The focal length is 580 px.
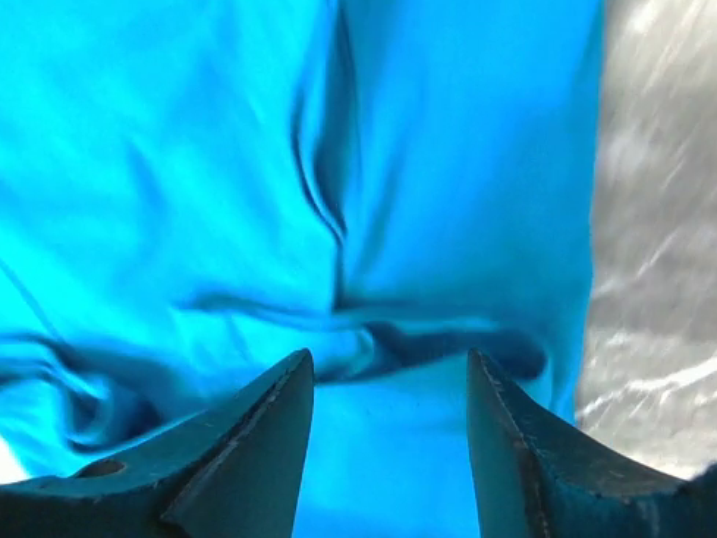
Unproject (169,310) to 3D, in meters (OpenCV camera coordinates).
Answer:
(-0.062, 0.014, 0.196)

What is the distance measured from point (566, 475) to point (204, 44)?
0.132m

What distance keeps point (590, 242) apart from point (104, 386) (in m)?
0.174

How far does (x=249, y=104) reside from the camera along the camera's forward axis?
6.04 inches

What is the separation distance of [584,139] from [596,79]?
0.044 feet

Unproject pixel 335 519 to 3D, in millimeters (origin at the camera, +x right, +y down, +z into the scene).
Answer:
(-9, 97, 219)

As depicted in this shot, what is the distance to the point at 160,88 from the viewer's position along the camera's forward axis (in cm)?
16.0

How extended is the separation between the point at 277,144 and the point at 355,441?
102 mm

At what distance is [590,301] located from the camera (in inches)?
5.85

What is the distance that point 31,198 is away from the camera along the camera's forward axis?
0.638 feet

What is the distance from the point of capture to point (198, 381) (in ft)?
0.678

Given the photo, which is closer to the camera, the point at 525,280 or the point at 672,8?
the point at 672,8

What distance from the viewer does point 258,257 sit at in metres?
0.175

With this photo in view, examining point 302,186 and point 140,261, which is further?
point 140,261

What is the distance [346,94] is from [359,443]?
4.51 inches

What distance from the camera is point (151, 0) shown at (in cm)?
14.9

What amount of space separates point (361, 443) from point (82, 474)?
0.128 meters

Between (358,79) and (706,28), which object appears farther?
(358,79)

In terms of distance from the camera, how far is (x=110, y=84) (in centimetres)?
16.5

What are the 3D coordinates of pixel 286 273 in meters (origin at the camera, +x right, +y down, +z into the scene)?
(-0.021, 0.001, 0.174)

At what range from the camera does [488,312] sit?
0.158 m

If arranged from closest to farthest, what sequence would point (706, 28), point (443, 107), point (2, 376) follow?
point (706, 28)
point (443, 107)
point (2, 376)

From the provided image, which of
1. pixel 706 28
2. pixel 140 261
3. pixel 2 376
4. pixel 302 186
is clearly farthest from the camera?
pixel 2 376
